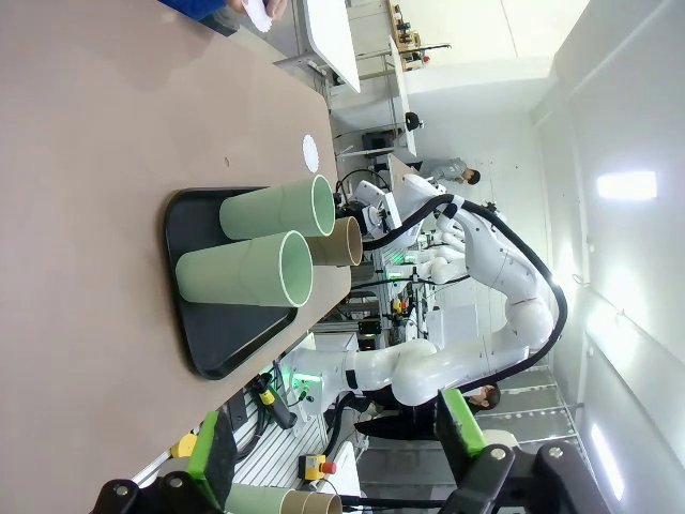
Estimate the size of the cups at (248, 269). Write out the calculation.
True span ~ 17.3 cm
Edge pixels: (176, 269), (313, 269)
Span in pixels = 313 - 176 = 137 px
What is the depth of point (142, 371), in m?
0.394
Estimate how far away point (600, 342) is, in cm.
326.6
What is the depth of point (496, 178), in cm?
466.0
